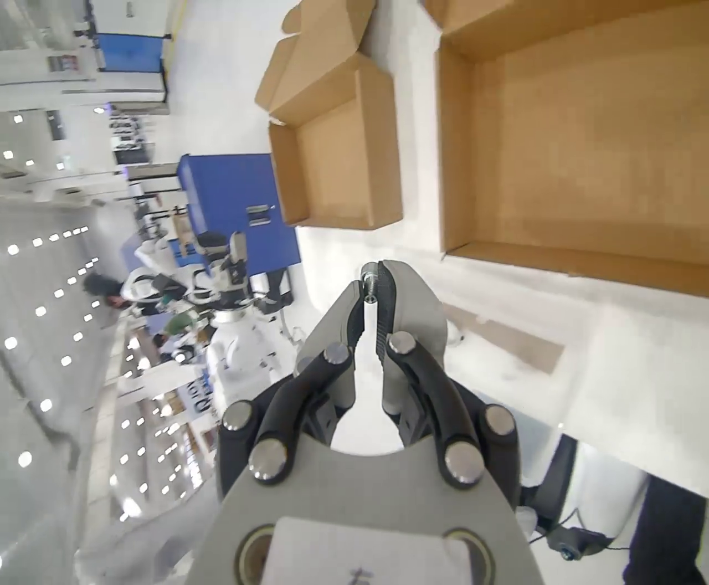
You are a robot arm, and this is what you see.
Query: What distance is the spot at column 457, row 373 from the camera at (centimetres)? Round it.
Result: Its depth is about 43 centimetres.
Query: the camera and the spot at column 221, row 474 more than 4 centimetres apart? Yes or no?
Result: Yes
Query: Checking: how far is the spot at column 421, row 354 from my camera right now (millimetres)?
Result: Roughly 86 millimetres.
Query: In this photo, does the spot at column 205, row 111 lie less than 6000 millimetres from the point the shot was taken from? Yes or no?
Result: Yes
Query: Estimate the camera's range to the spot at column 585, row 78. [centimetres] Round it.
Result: The camera is 22 centimetres from the spot at column 585, row 78.
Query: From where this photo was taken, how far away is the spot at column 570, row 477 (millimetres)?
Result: That's 689 millimetres.
